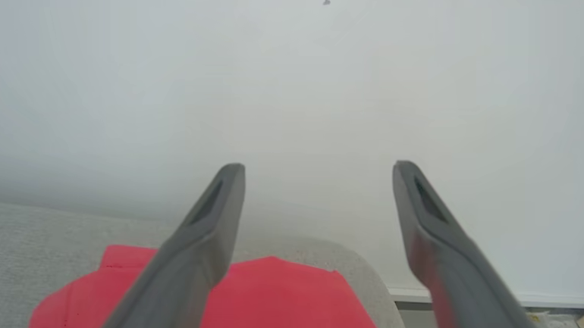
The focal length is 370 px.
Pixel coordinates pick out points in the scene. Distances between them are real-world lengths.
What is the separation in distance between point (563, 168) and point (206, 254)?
0.582 metres

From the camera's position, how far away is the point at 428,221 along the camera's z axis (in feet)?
0.273

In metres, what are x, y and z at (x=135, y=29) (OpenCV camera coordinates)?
(-0.138, -0.120, 0.345)

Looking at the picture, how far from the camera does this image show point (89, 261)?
30.2 cm

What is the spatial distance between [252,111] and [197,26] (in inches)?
3.91

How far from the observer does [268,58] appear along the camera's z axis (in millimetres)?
368

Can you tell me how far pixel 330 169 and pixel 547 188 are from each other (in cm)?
34.5

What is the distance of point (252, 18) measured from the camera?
0.345 meters

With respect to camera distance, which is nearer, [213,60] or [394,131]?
[213,60]

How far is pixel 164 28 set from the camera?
1.135 feet

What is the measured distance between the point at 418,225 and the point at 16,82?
1.356 ft

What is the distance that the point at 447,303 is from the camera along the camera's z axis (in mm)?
69

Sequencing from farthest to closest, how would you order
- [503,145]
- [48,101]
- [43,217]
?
1. [503,145]
2. [48,101]
3. [43,217]

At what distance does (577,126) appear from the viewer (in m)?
0.446

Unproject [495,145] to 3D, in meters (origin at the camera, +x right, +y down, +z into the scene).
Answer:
(0.264, -0.024, 0.456)

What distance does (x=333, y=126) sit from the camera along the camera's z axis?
0.422 metres

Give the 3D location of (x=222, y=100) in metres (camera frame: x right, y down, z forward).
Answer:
(-0.071, -0.066, 0.394)

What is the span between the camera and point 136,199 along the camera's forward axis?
0.467 metres

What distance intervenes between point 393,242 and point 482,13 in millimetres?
346

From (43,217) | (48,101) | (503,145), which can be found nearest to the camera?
(43,217)

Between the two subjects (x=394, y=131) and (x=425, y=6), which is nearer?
(x=425, y=6)

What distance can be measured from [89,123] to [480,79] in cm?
41.9

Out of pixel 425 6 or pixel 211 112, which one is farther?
pixel 211 112
